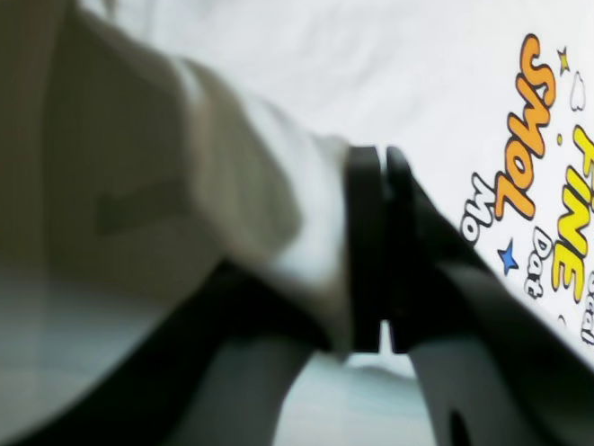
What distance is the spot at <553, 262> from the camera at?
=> 35.7 cm.
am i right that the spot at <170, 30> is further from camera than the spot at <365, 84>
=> No.
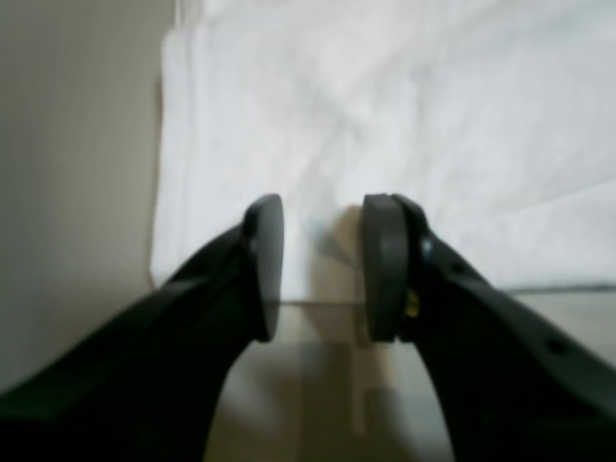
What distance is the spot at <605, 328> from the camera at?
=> 10.0 cm.
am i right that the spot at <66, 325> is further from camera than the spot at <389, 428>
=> Yes.
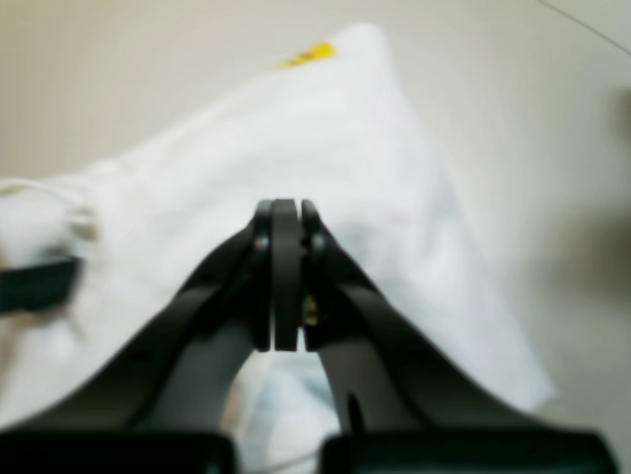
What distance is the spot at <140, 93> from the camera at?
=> 25.4 cm.
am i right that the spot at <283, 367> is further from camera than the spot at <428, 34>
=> No.
